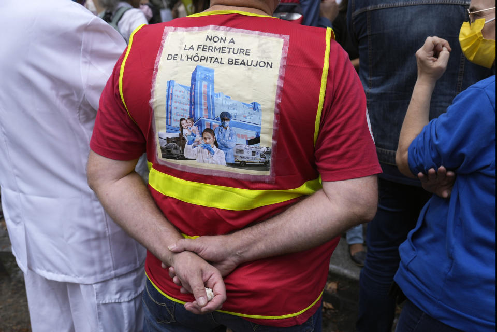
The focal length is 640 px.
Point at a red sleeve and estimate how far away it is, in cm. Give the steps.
Position in the image: (345, 125)
Edges: (334, 42), (348, 178)
Apparent span = √((348 − 334)² + (178 − 42)²) = 137 px
Real span ≈ 26.0 cm
Distance = focal length × real span ÷ apparent span = 640 × 26.0 ÷ 137 = 121.5 cm
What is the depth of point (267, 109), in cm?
121.3
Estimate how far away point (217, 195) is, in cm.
128.2
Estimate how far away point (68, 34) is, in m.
1.414
